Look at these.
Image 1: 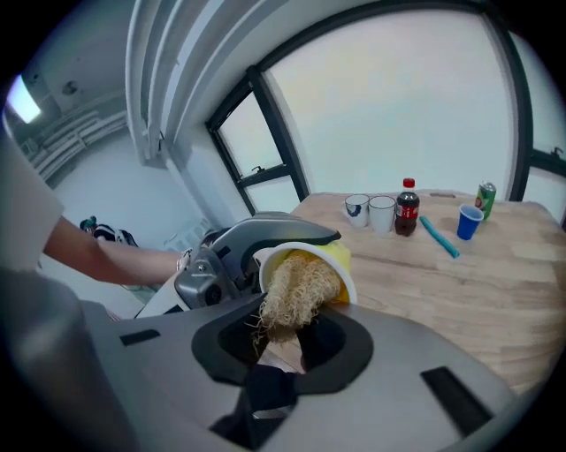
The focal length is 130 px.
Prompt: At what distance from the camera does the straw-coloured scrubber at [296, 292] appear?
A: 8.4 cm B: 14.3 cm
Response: A: 8.4 cm

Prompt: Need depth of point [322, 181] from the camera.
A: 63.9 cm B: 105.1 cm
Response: B: 105.1 cm

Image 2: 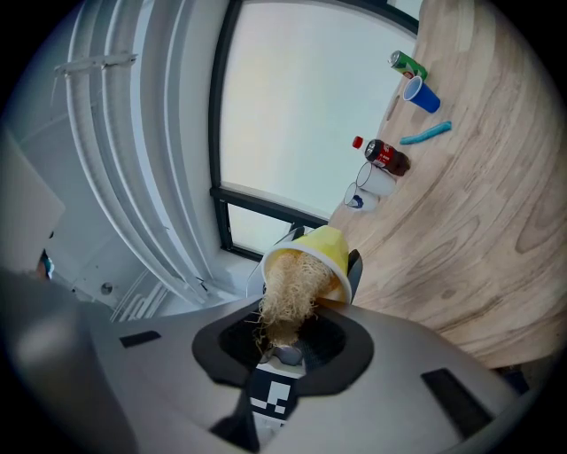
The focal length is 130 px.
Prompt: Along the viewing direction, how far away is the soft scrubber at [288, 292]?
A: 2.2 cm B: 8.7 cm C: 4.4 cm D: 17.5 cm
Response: B: 8.7 cm

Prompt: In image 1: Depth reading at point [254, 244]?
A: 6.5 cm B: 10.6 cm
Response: B: 10.6 cm

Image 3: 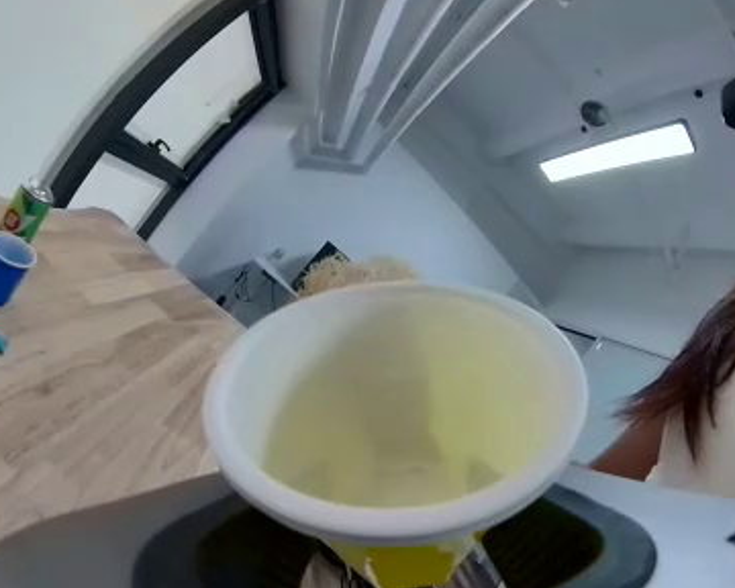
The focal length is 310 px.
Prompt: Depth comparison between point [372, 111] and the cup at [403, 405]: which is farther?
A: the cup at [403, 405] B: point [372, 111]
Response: B: point [372, 111]

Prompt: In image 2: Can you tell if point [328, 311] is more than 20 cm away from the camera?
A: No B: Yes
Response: A: No

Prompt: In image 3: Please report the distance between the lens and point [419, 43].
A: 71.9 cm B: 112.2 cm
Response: B: 112.2 cm

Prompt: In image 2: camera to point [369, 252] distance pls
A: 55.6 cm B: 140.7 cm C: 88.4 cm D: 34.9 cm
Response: D: 34.9 cm

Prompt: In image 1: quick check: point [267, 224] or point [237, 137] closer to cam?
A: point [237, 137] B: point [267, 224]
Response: B: point [267, 224]

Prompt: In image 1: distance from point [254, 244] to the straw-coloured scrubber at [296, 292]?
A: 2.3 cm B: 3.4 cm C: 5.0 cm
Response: C: 5.0 cm

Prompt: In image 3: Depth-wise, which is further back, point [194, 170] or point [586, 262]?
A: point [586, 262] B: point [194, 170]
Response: A: point [586, 262]

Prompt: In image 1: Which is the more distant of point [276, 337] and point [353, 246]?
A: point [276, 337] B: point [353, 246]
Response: B: point [353, 246]

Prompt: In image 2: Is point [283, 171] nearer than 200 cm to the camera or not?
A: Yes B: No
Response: A: Yes

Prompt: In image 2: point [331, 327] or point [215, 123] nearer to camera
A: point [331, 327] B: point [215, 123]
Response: A: point [331, 327]

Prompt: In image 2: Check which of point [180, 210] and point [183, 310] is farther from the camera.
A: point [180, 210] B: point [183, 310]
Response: B: point [183, 310]

